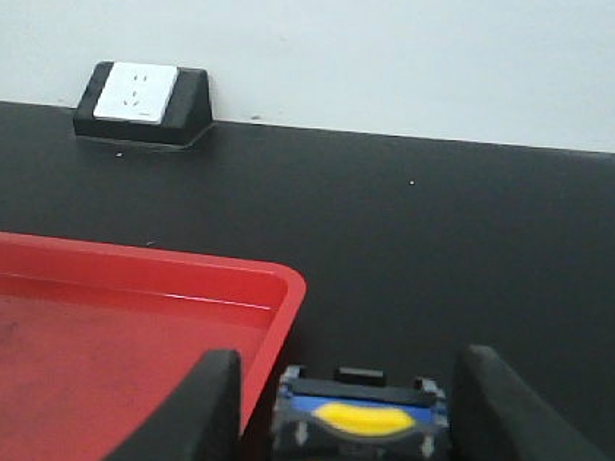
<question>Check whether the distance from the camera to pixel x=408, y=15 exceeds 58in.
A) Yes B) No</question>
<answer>B</answer>
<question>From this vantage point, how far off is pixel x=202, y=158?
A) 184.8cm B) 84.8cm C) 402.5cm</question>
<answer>B</answer>
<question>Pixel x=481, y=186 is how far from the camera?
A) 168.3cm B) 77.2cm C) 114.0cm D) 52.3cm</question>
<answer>B</answer>
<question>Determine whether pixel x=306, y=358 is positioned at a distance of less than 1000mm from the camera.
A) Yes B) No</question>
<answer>A</answer>
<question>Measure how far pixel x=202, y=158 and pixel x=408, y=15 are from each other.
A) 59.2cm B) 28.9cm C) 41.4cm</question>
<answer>B</answer>
